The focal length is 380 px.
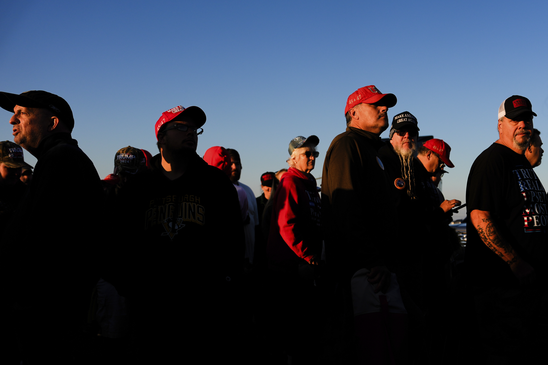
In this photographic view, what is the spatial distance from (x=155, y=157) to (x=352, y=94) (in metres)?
1.57

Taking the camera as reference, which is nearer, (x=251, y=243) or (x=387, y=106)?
(x=387, y=106)

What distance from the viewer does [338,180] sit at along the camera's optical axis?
2402 millimetres

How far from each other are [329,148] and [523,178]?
1736mm

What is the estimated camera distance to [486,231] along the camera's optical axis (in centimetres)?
298

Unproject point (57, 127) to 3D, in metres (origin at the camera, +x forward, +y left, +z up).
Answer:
(2.62, 1.48, 0.37)

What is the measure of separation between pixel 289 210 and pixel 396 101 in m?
1.49

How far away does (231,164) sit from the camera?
16.7 ft

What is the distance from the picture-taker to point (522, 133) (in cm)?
324

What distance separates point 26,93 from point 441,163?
462 centimetres

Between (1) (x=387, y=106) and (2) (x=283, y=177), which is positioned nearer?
(1) (x=387, y=106)

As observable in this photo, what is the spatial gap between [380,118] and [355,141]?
0.40 meters

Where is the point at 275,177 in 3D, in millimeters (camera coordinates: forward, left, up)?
(6484, -32, 80)

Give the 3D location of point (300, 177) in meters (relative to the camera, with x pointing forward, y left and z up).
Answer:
(4.05, -0.28, 0.06)

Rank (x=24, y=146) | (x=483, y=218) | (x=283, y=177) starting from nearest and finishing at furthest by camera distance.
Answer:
(x=24, y=146) < (x=483, y=218) < (x=283, y=177)

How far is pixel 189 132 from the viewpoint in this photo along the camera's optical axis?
9.33 feet

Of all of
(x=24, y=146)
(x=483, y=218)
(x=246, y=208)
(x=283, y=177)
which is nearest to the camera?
(x=24, y=146)

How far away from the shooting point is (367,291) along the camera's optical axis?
2.22m

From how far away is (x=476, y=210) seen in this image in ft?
10.0

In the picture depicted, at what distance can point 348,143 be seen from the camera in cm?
249

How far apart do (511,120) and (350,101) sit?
1534mm

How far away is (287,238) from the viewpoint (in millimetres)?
3689

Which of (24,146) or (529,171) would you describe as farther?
(529,171)
